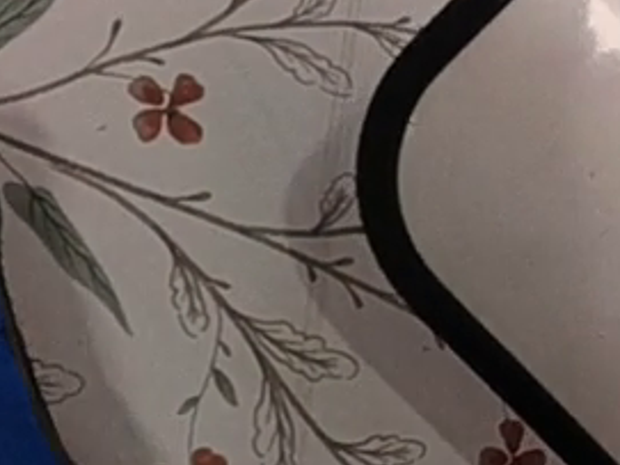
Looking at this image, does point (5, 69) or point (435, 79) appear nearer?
point (435, 79)

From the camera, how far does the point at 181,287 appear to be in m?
0.120

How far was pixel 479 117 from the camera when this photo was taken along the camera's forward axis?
0.326 feet

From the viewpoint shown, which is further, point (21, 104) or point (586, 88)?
point (21, 104)

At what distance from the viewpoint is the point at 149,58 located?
129 millimetres

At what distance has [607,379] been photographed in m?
0.103

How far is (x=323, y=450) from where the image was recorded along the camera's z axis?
0.118 metres

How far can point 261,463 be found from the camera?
115 mm

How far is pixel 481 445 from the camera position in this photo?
4.97 inches

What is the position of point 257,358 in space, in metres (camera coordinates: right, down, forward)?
(-0.008, 0.019, 0.120)

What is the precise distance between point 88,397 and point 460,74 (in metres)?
0.070

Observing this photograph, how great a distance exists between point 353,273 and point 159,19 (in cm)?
5.6

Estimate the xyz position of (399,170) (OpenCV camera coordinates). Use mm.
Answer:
(12, -8, 104)

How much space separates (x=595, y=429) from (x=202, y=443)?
0.191ft

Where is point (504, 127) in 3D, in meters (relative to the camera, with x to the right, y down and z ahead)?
(0.025, -0.014, 0.099)

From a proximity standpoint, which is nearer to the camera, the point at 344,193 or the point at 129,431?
the point at 129,431

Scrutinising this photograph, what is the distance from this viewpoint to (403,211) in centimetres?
10.5

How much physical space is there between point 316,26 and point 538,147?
0.058 m

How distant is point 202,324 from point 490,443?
53 millimetres

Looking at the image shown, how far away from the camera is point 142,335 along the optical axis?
11.6 cm

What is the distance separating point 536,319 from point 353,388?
0.033 m
